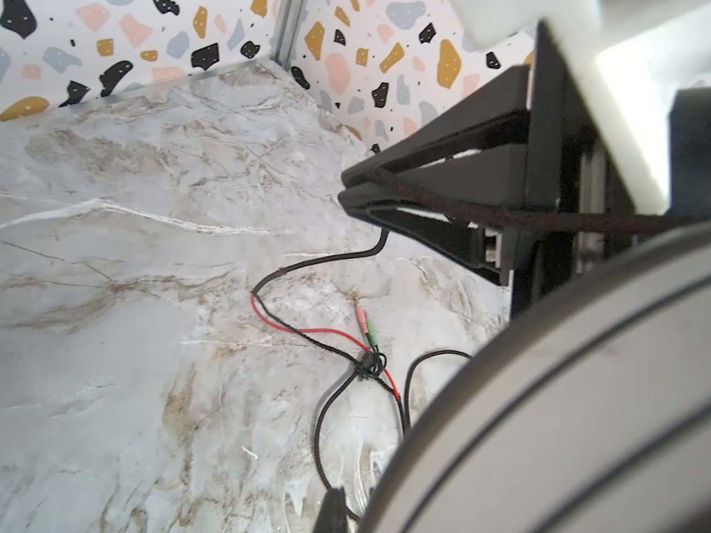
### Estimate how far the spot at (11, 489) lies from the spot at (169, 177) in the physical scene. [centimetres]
Straight line: 32.1cm.

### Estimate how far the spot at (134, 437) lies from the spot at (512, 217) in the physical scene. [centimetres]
Straight line: 33.0cm.

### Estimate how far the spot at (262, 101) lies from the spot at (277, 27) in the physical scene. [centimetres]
Straight line: 17.4cm.

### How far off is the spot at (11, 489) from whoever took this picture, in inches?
It's roughly 9.9in from the lens.

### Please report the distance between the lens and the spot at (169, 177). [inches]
About 18.1in from the camera.

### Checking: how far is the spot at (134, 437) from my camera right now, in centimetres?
I'd estimate 29.7cm.

